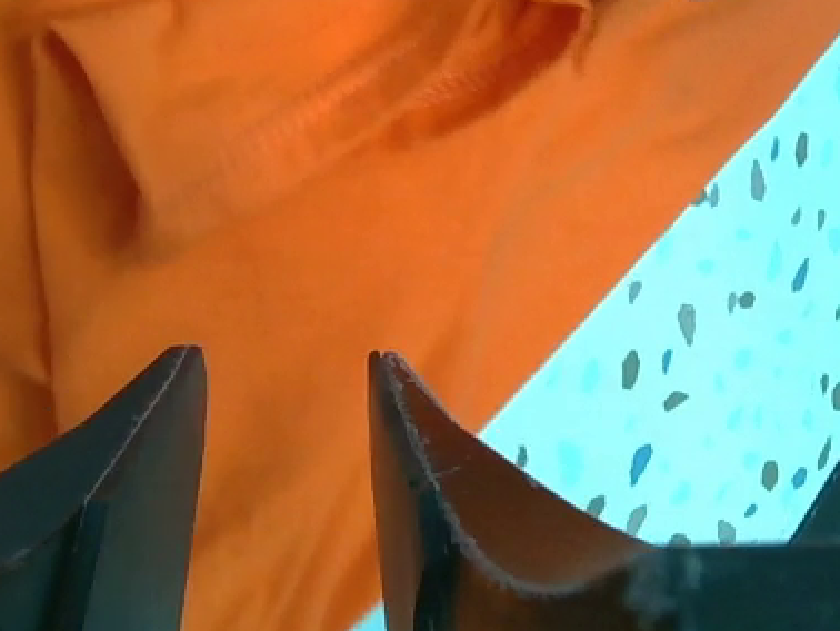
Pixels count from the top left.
How much approach distance remains between the fingertips and the orange cloth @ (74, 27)?
1. 66 mm
2. 136 mm
3. 282 mm
Answer: 1
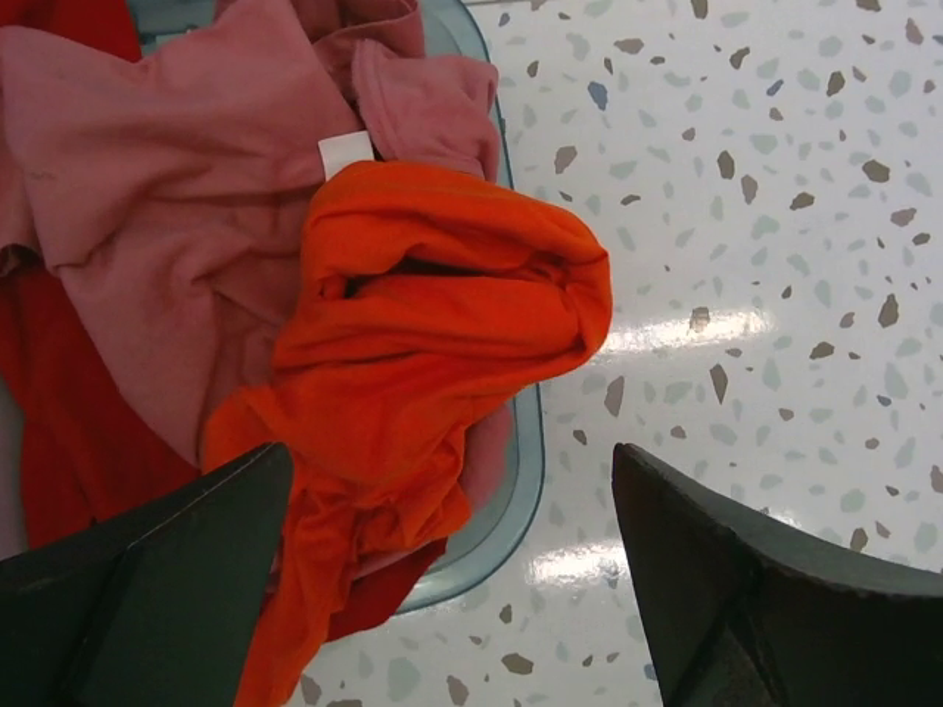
How much approach distance remains between the fingertips and the orange cloth @ (457, 290)?
1. 152 mm
2. 231 mm
3. 99 mm
4. 65 mm
Answer: 3
